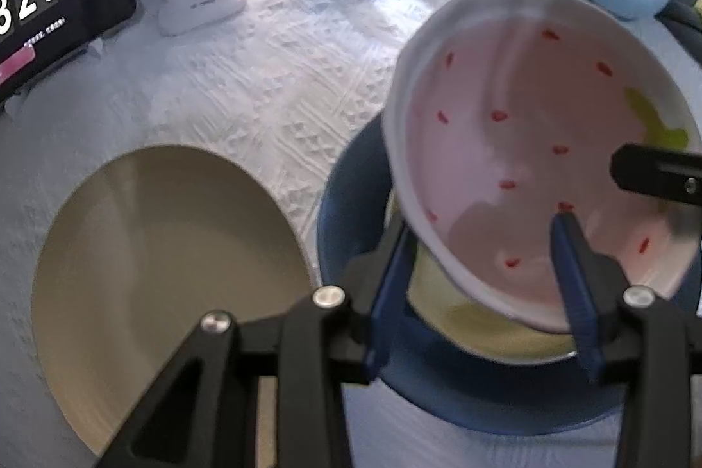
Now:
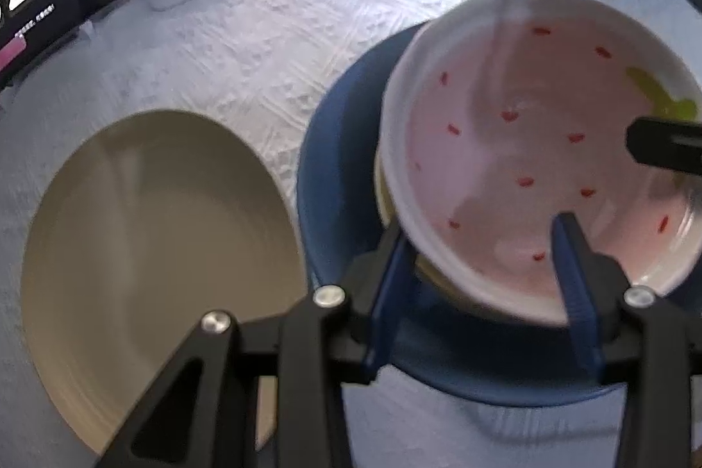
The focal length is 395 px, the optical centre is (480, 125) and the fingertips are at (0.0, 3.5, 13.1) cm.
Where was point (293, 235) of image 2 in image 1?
[307, 271]
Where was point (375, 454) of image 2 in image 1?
out of view
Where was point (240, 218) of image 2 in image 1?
[252, 252]
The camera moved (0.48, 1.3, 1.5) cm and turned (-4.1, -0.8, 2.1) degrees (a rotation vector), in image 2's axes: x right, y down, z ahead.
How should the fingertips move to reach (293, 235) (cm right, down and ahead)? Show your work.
In image 1: (307, 271)
Lens distortion: large, but it mostly cancels out here
With the camera's turn undone = (307, 271) rotated by (4.1, 0.8, -2.1) degrees = (322, 245)
Disparity in x = 322 − 293 = 29 px
Pixels from centre = 322 − 480 = -158 px
Depth = (focal length × move right − pixels from centre × move ahead) ÷ disparity = (395 × 0.48 − (-158) × 1.5) ÷ 29 = (189.6 − (-237)) ÷ 29 = 426.6 ÷ 29 = 14.7 cm
Right of the camera ≈ -7.8 cm
Down from the camera ≈ 4.6 cm
Offset = (right, down, depth) − fingertips = (-7.8, 4.6, 14.7) − (0.0, 3.5, 13.1) = (-7.8, 1.1, 1.6) cm
Is that point where the fingertips would close? no
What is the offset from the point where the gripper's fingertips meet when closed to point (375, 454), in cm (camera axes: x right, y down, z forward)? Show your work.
In image 1: out of view, so can't triangulate
Depth ≈ 12.8 cm
Right of the camera ≈ -4.8 cm
Down from the camera ≈ 15.1 cm
Offset = (right, down, depth) − fingertips = (-4.8, 15.1, 12.8) − (0.0, 3.5, 13.1) = (-4.8, 11.6, -0.3) cm
Is that point where the fingertips would close? no
